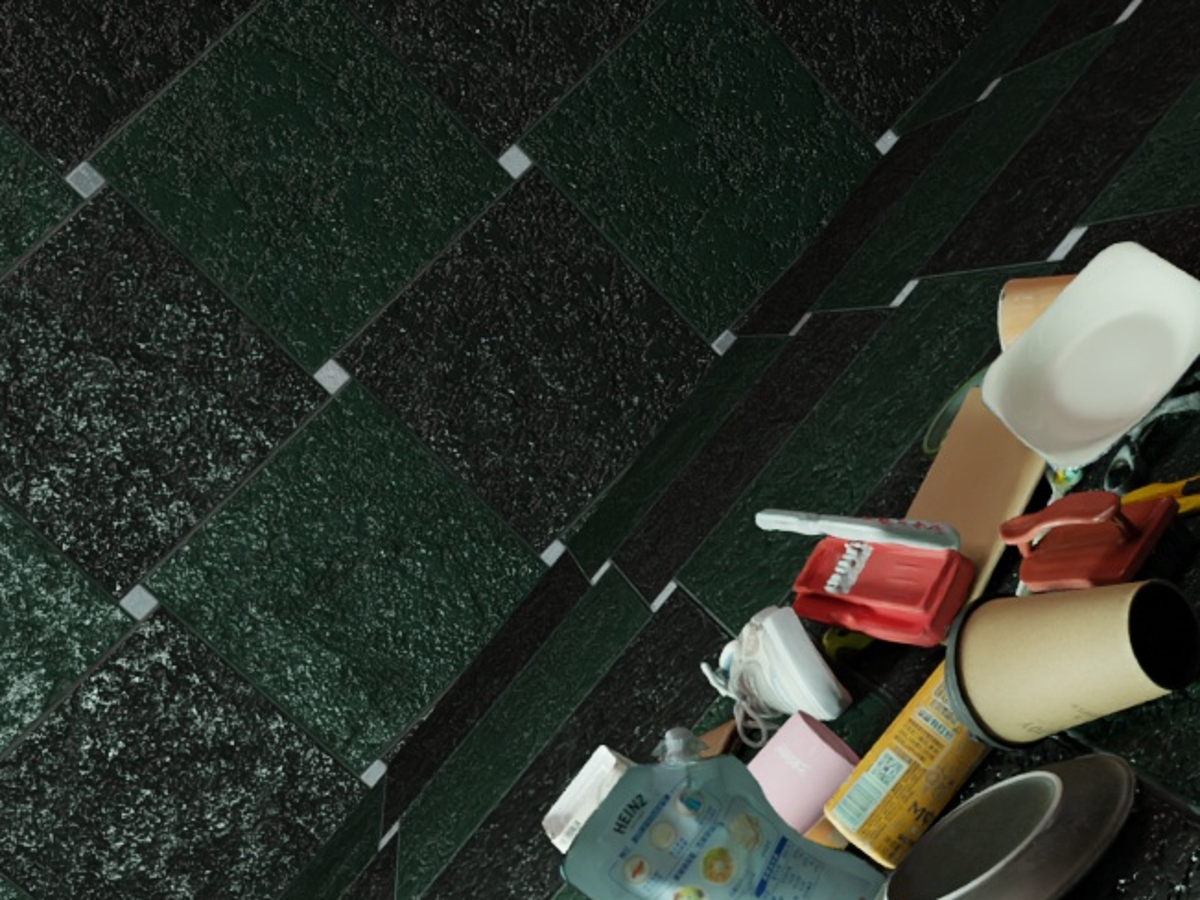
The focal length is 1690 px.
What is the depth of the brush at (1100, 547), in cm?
105.3
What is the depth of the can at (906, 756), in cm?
104.3
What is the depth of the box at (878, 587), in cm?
127.6
